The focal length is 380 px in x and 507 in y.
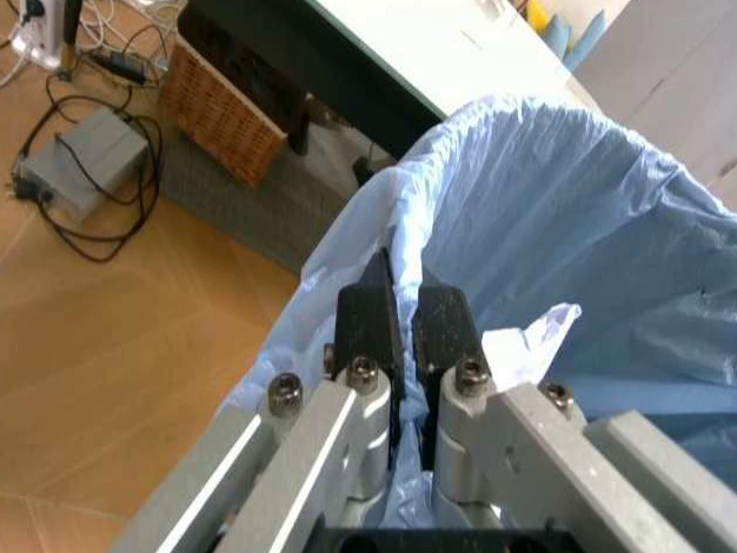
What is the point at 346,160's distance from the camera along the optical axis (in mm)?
1438

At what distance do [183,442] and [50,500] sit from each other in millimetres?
217

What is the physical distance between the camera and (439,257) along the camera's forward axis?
0.210 m

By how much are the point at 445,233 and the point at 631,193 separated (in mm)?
96

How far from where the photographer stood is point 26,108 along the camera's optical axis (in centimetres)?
90.3

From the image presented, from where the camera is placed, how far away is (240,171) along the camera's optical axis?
1036 mm

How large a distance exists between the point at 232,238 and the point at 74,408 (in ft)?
1.650

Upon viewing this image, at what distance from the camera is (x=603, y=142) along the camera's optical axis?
7.38 inches

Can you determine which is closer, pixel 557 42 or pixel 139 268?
pixel 139 268

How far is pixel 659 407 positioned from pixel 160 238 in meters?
1.031

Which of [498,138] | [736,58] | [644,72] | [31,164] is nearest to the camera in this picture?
[498,138]

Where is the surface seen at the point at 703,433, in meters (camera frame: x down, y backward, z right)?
(0.063, -0.204, 0.178)

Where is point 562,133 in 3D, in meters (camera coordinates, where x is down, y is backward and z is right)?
(-0.052, -0.186, 0.094)

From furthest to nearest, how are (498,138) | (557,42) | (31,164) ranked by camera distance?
(557,42) → (31,164) → (498,138)

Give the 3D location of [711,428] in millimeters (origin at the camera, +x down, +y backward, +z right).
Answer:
(60, -202, 180)

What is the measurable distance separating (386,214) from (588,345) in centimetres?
16.9

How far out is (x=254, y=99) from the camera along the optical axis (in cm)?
94.0

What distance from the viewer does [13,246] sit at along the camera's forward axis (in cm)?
76.3

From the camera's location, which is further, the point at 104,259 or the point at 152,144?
the point at 152,144

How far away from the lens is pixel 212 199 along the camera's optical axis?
1.034 meters

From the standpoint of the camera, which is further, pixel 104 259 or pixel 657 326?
pixel 104 259

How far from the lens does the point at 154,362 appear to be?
2.706ft

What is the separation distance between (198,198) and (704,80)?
1692 mm
